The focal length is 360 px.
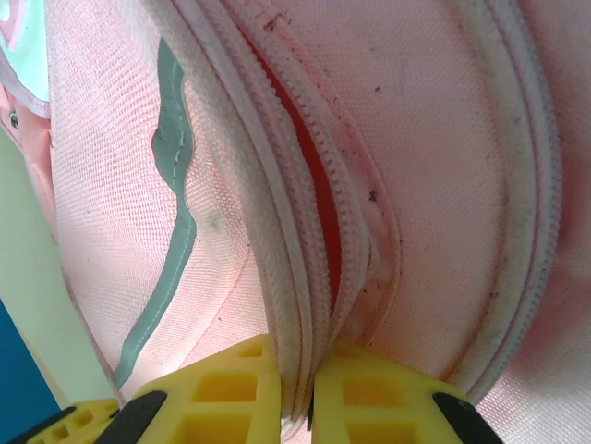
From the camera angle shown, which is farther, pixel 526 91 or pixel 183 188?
pixel 183 188

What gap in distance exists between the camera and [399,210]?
0.08 meters

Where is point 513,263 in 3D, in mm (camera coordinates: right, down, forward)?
(46, 9, 75)

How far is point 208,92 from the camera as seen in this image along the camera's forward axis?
0.203 feet

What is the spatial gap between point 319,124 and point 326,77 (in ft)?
0.04

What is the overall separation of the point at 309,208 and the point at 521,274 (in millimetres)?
46

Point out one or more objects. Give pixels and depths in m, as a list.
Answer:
- partly open zip (323, 231): 0.071 m

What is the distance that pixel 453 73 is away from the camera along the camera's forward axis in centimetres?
6.8

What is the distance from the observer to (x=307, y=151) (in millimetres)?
69

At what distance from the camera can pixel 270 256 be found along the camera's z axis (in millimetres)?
65

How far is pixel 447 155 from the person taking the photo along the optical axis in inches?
2.94

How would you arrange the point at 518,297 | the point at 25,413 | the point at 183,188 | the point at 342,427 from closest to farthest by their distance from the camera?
the point at 342,427, the point at 518,297, the point at 183,188, the point at 25,413

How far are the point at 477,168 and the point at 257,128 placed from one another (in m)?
0.04

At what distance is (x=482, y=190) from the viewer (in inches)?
2.91

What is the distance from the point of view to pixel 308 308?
69 millimetres

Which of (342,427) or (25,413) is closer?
(342,427)

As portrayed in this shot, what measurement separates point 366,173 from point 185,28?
45 millimetres

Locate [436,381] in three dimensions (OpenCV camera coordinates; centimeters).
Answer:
(2.7, 3.0, 6.7)
